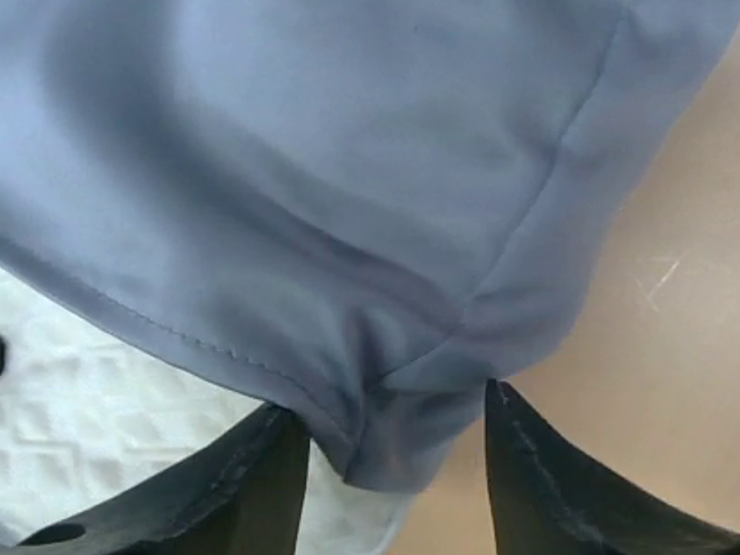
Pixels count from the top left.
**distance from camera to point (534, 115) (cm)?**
~16 centimetres

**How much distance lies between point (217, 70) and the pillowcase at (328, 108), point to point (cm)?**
~3 centimetres

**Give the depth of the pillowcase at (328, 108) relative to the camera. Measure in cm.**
~16 centimetres

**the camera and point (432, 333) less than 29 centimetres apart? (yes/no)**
Yes

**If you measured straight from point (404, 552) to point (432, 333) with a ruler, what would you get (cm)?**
~20 centimetres

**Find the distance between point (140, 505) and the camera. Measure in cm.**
~9 centimetres

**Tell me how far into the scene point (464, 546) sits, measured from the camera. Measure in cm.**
~31 centimetres

